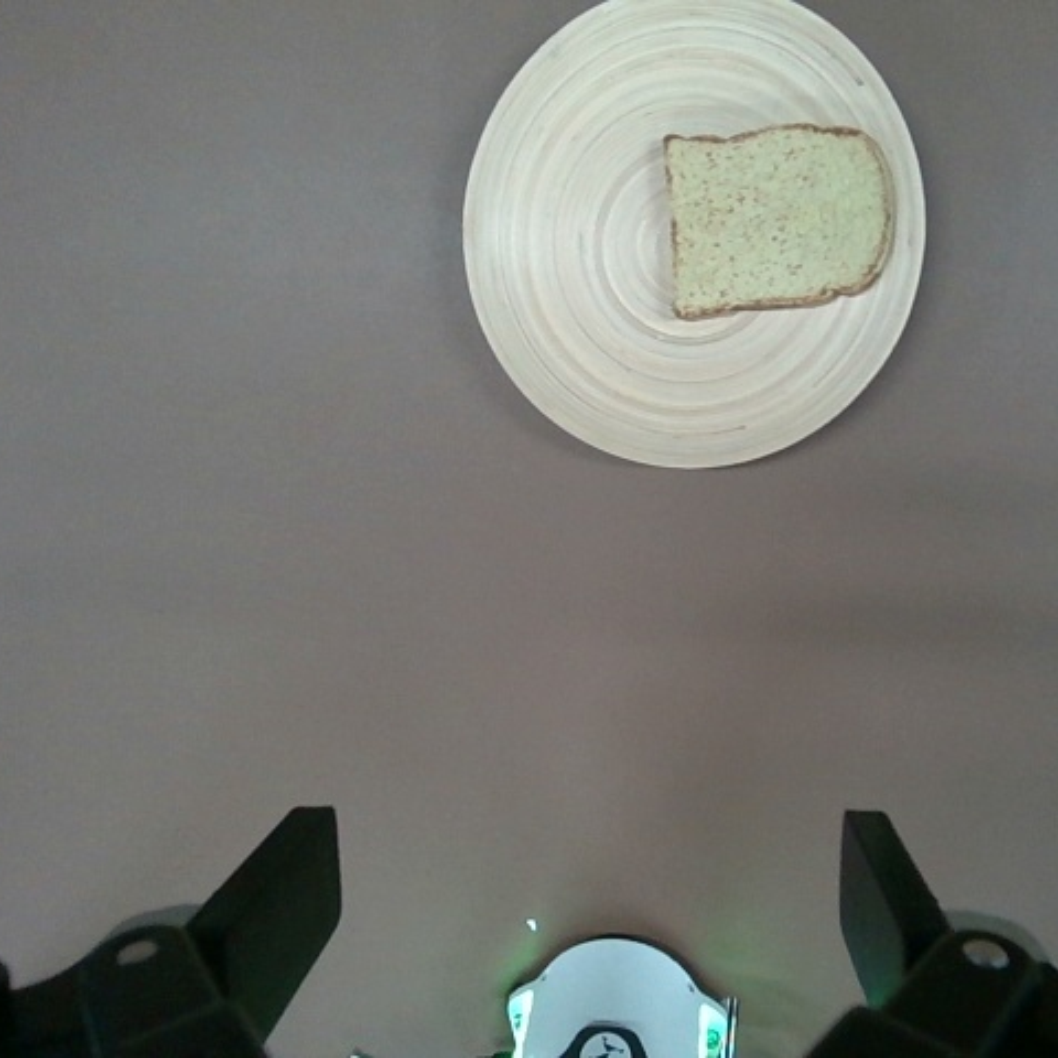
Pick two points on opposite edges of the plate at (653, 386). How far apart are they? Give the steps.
True size ≈ 30.8 cm
Edge pixels: (463, 233), (924, 233)
Size in pixels = 924 - 463 = 461 px
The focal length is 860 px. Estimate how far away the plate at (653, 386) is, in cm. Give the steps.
Distance from the camera = focal length · true size / size in pixels = 860 · 30.8 / 461 = 57.5 cm
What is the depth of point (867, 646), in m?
0.649
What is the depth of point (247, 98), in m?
0.584
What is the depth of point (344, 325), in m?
0.616
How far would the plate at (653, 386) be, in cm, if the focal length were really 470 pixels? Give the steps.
Distance from the camera = focal length · true size / size in pixels = 470 · 30.8 / 461 = 31.4 cm
